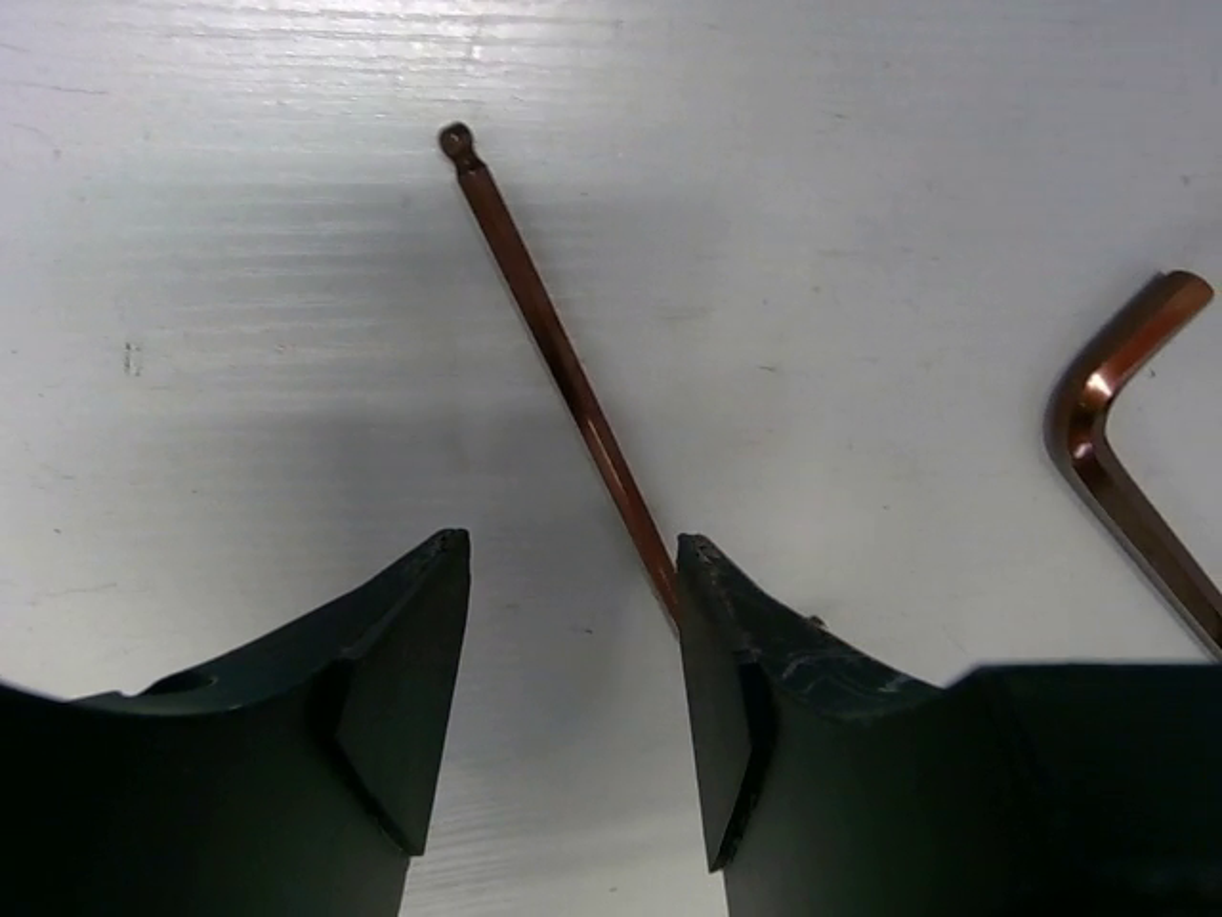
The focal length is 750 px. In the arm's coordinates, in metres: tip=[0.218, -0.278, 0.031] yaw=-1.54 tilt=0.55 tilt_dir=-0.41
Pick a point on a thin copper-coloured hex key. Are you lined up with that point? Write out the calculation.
Thin copper-coloured hex key: at (1165, 306)
Where the gripper would land: (552, 512)
Offset right in the picture ≈ 0.138 m
Offset up in the picture ≈ 0.042 m
Picture right, in the arm's axes = (cos(yaw), sin(yaw)) = (cos(-1.54), sin(-1.54)) = (0.031, -1.000)
Picture up, in the arm's axes = (-sin(yaw), cos(yaw)) = (1.000, 0.031)
Move = offset right · picture right + offset up · picture up = 0.138 · (0.031, -1.000) + 0.042 · (1.000, 0.031) = (0.046, -0.137) m
New position = tip + move = (0.218, -0.278) + (0.046, -0.137) = (0.264, -0.415) m
Distance to move = √(0.046² + (-0.137)²) = 0.145 m
Lined up (within 0.02 m)? 0.145 ≥ 0.02, so no
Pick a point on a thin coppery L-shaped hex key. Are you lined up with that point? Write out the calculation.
Thin coppery L-shaped hex key: at (455, 142)
Where the gripper would land: (552, 512)
Offset right in the picture ≈ -0.017 m
Offset up in the picture ≈ 0.075 m
Picture right, in the arm's axes = (cos(yaw), sin(yaw)) = (cos(-1.54), sin(-1.54)) = (0.031, -1.000)
Picture up, in the arm's axes = (-sin(yaw), cos(yaw)) = (1.000, 0.031)
Move = offset right · picture right + offset up · picture up = -0.017 · (0.031, -1.000) + 0.075 · (1.000, 0.031) = (0.074, 0.019) m
New position = tip + move = (0.218, -0.278) + (0.074, 0.019) = (0.292, -0.259) m
Distance to move = √(0.074² + 0.019²) = 0.076 m
Lined up (within 0.02 m)? 0.076 ≥ 0.02, so no
